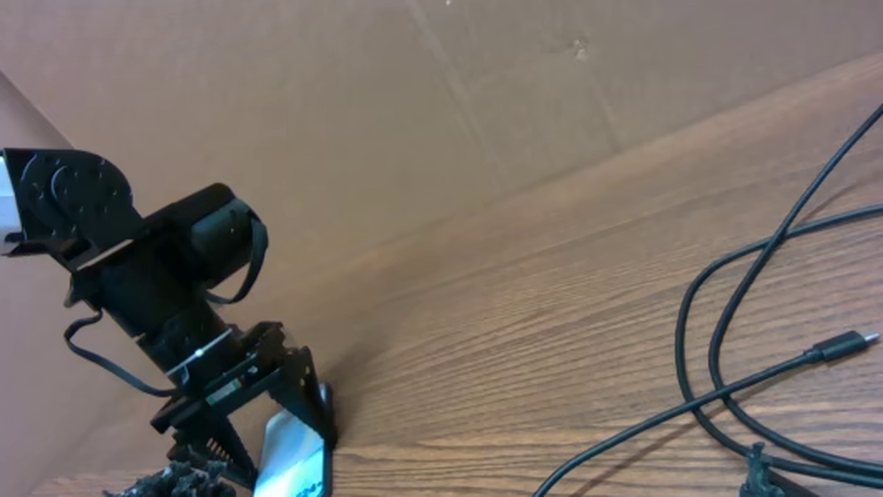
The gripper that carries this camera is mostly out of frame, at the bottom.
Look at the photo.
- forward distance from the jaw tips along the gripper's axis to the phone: 244 mm.
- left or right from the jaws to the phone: Left.
